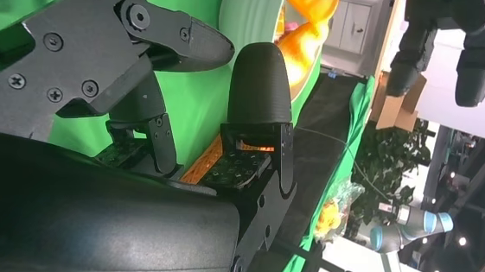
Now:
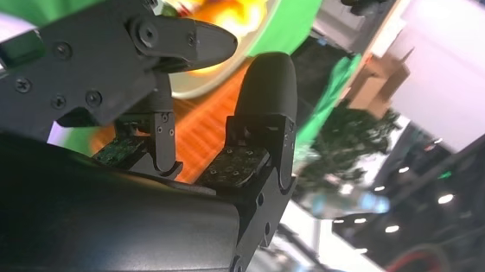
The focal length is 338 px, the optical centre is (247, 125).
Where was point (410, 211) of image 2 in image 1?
[475, 218]
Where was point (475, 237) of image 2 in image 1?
out of view
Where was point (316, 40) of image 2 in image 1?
[327, 74]
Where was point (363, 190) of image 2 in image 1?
[419, 210]
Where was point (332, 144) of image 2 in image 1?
[369, 169]
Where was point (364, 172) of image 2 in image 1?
[411, 189]
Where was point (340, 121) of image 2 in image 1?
[370, 144]
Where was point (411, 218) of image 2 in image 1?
[479, 226]
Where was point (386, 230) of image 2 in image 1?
[456, 246]
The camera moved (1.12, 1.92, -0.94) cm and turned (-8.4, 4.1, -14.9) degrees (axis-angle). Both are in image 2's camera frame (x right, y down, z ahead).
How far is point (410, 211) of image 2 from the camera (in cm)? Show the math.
In image 1: (475, 218)
Lens distortion: small
With the camera's turn undone = (475, 218) rotated by (8.4, -4.1, 14.9) degrees = (411, 212)
Shift in x = 411 - 410 = 1 px, too small to triangulate
Estimated depth: about 583.1 cm
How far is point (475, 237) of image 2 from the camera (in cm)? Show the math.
In image 1: out of view, so can't triangulate
Estimated depth: about 437.5 cm
